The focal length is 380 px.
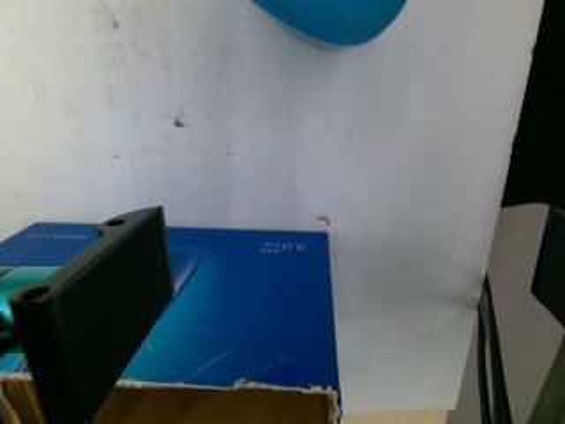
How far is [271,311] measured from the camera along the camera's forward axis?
222 millimetres

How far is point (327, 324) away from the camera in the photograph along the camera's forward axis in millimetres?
212

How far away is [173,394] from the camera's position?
284 millimetres

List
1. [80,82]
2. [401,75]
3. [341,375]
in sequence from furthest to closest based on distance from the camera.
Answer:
[341,375], [80,82], [401,75]

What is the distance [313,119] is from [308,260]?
10.5 cm

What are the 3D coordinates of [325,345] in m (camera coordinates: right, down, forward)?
(0.023, 0.069, 0.196)

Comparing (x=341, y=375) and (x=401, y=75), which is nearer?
(x=401, y=75)

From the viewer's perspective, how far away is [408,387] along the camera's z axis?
15.27 inches

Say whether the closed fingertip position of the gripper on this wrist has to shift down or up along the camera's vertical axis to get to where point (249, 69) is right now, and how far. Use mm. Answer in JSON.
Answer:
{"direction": "up", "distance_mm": 110}

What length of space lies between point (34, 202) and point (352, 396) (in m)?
0.348

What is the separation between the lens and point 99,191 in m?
0.324

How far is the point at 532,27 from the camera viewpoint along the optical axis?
252 mm

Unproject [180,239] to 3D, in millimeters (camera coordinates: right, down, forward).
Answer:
(-78, 21, 309)

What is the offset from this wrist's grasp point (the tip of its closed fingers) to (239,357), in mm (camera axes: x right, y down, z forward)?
(-41, 64, 77)

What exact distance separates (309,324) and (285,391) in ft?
0.150

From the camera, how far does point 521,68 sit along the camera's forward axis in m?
0.262

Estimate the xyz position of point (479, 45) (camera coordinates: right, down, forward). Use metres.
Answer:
(0.140, -0.118, 0.258)

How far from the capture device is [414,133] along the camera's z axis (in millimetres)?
286

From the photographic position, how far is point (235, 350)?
0.193m

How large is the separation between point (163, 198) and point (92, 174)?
5.7 cm

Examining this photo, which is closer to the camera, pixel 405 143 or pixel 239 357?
pixel 239 357

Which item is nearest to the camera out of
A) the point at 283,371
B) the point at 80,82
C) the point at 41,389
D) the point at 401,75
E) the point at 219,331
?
the point at 41,389

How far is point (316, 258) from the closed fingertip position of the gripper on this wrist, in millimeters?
171

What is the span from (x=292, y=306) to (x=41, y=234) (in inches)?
8.60

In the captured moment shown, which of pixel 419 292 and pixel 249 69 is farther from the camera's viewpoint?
pixel 419 292

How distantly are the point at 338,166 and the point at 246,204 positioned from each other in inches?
3.17

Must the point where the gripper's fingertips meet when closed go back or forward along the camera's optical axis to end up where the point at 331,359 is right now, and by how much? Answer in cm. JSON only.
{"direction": "forward", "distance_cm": 7.5}
